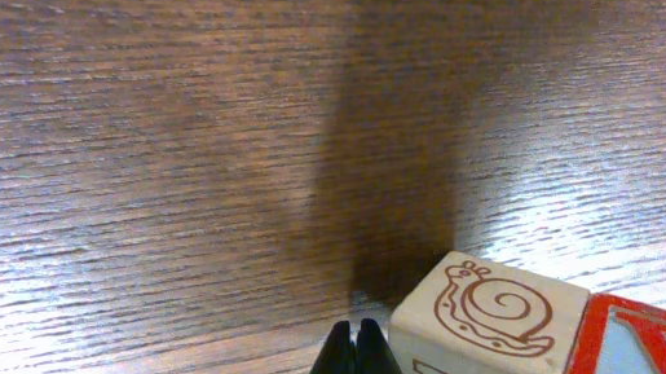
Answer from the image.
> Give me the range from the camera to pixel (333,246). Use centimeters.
9 centimeters
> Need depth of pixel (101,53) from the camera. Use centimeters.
7 centimeters
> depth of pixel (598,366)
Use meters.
0.07 meters
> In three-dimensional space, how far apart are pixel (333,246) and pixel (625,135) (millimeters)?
76 millimeters
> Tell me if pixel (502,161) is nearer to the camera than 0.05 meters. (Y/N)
N
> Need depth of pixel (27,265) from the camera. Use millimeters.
83 millimeters
